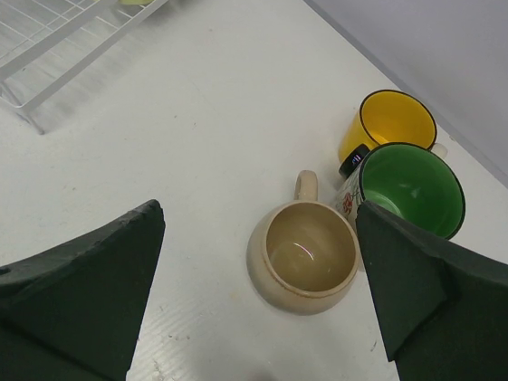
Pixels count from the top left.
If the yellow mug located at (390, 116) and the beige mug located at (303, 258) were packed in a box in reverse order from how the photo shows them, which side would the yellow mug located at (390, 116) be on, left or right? left
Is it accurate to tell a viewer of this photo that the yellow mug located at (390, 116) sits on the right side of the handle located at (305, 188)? yes
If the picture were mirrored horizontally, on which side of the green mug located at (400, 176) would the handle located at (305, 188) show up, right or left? right
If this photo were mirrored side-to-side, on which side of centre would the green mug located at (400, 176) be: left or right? left
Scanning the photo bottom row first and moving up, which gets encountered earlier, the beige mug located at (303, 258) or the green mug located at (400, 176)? the beige mug
